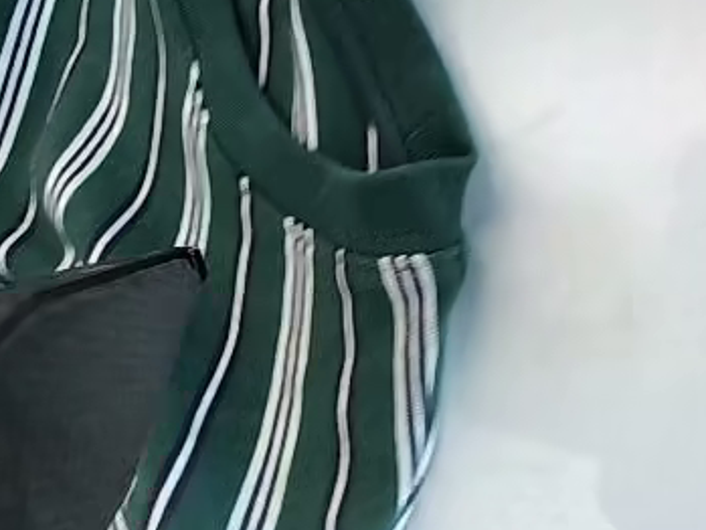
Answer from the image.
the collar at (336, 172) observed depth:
15.8 cm
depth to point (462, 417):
14.4 cm
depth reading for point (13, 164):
21.9 cm
